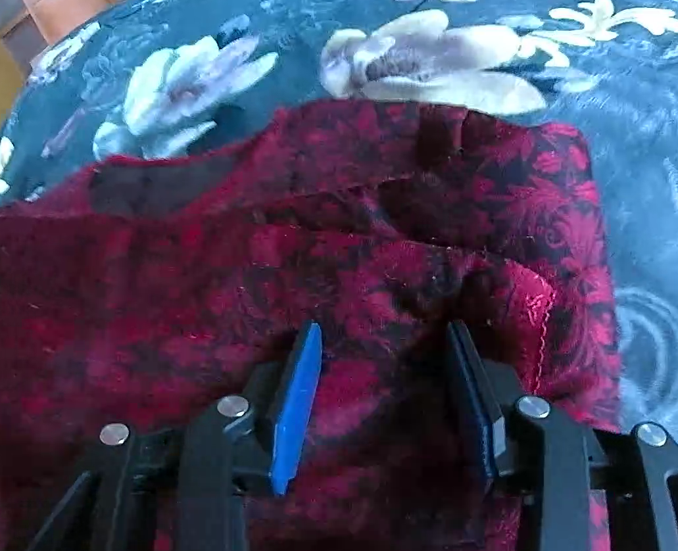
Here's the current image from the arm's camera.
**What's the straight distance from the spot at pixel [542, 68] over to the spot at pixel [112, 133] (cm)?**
It's about 36.3 cm.

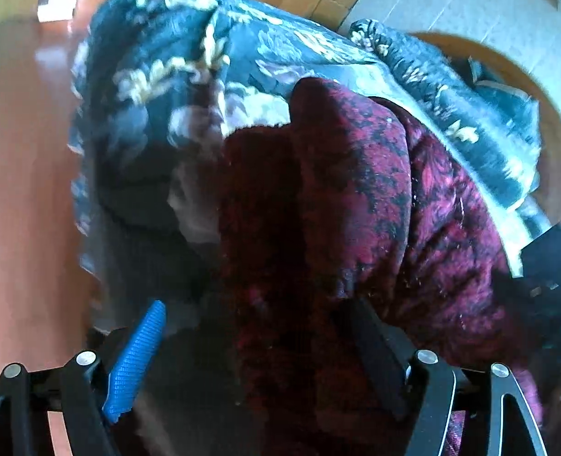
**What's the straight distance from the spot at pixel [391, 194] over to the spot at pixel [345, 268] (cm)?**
It's about 3.9 cm.

